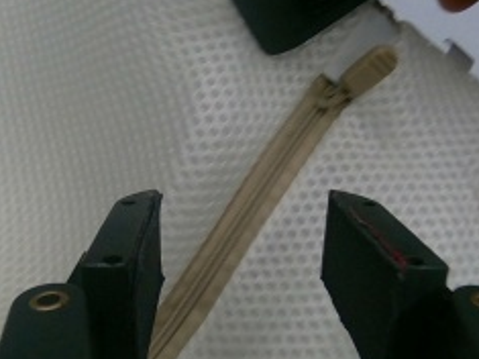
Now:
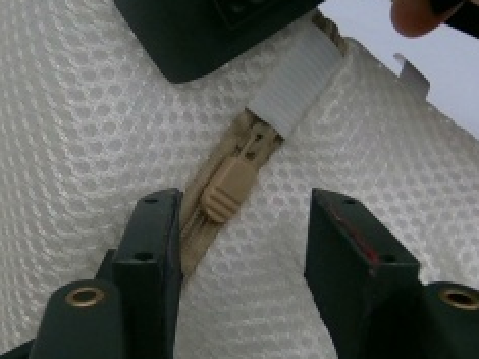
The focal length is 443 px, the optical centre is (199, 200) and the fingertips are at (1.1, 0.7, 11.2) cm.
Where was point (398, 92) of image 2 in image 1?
[445, 65]
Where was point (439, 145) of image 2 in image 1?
out of view
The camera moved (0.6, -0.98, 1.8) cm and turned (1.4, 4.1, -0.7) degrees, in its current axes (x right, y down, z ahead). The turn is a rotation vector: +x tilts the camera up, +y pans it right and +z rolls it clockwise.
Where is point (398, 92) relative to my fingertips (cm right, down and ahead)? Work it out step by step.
Match in image 1: (445, 65)
Lens distortion: small
Without the rotation = (445, 65) rotated by (-1.4, -4.1, 0.7) degrees = (405, 84)
Disparity in y = 84 - 92 = -8 px, too small to triangulate
Depth by eye ≈ 13.4 cm
Right of the camera = (x - centre x) * depth / focal length = (398 - 199) * 13.4 / 443 = 6.0 cm
Down from the camera = (y - centre y) * depth / focal length = (92 - 200) * 13.4 / 443 = -3.3 cm
From the fingertips = (right, down, depth) - fingertips = (6.0, -3.3, 13.4) - (1.1, 0.7, 11.2) = (4.9, -4.0, 2.2) cm
Would the fingertips close on that exact spot? no
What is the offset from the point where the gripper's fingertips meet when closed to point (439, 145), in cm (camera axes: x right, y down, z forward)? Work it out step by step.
Match in image 1: out of view, so can't triangulate
Depth by eye ≈ 13.4 cm
Right of the camera = (x - centre x) * depth / focal length = (439 - 199) * 13.4 / 443 = 7.3 cm
Down from the camera = (y - centre y) * depth / focal length = (145 - 200) * 13.4 / 443 = -1.7 cm
From the fingertips = (right, down, depth) - fingertips = (7.3, -1.7, 13.4) - (1.1, 0.7, 11.2) = (6.2, -2.4, 2.2) cm
Would the fingertips close on that exact spot? no
